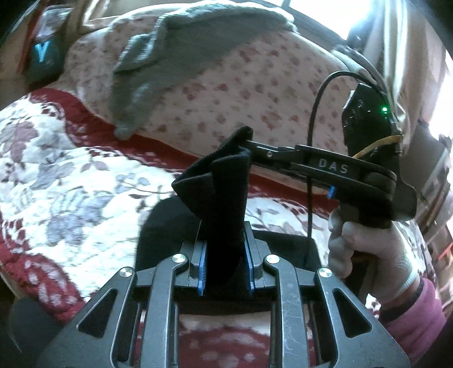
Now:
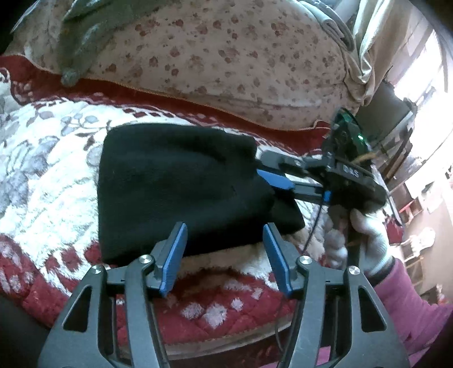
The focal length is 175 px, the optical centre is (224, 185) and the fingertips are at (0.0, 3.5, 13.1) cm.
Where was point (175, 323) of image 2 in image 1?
[193, 363]
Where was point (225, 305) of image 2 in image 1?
[239, 356]
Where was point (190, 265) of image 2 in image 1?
[216, 322]
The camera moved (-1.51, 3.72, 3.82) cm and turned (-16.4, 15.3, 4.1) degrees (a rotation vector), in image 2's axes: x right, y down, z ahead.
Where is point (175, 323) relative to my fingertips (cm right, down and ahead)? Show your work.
Same point in image 1: (193, 363)
Lens distortion: too large to triangulate
Depth ≈ 13.5 cm
Right of the camera ≈ -5.1 cm
Down from the camera ≈ 14.5 cm
From the fingertips = (right, down, depth) - fingertips = (-5.1, 14.5, 13.5) - (0.0, 3.5, 13.1) = (-5.1, 11.0, 0.4) cm
Between the fingers? no
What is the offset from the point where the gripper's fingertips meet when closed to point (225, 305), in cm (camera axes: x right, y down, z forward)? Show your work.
Same point in image 1: (239, 356)
Lens distortion: too large to triangulate
Depth ≈ 16.9 cm
Right of the camera ≈ 0.1 cm
Down from the camera ≈ 14.0 cm
From the fingertips = (right, down, depth) - fingertips = (0.1, 14.0, 16.9) - (0.0, 3.5, 13.1) = (0.1, 10.5, 3.8) cm
Between the fingers? no
